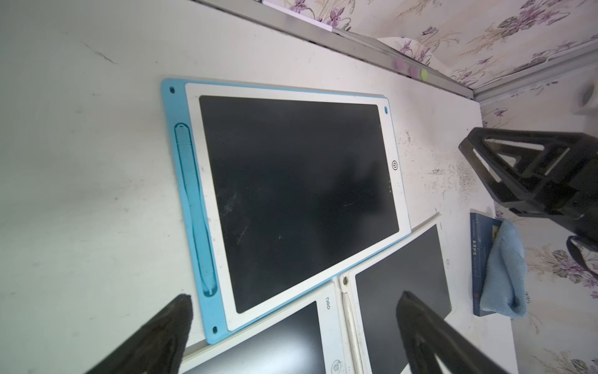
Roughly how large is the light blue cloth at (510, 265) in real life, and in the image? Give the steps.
Actual size ≈ 16.6 cm
Opposite edges: (502, 314), (516, 232)
Apparent size = √((516 - 502)² + (314 - 232)²) = 83 px
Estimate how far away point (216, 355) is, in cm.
16.0
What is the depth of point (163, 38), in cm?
16.2
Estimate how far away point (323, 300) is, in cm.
21.6
